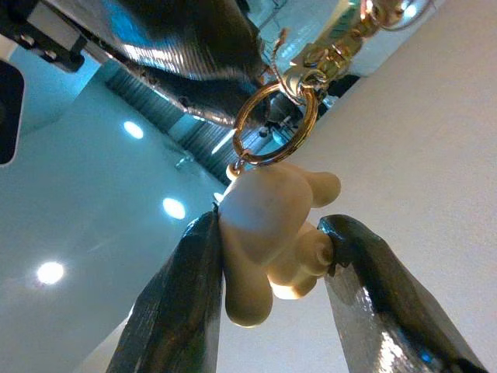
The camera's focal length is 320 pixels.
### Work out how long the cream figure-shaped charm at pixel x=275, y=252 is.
Somewhere around 0.043 meters.

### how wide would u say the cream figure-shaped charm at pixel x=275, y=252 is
roughly 0.030 meters

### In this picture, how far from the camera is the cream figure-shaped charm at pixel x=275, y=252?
Roughly 0.084 meters from the viewpoint.

